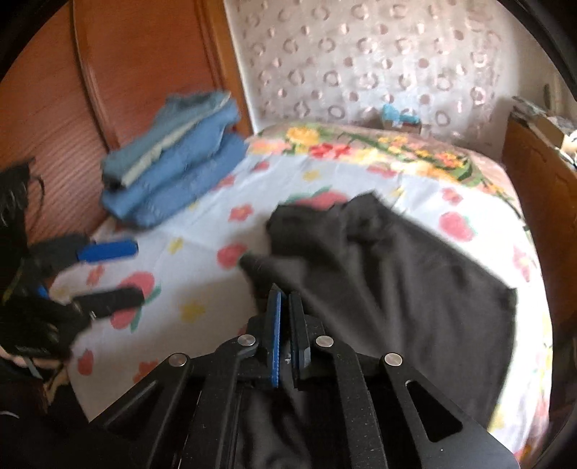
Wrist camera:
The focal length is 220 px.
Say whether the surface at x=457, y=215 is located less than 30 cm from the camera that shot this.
Yes
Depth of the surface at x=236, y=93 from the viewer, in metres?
~1.750 m
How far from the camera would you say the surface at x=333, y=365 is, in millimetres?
~65 mm
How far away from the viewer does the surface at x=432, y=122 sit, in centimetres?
~129.8 cm
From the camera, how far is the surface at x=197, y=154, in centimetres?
~30.0 cm
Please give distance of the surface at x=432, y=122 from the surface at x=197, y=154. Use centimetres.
~185.1 cm
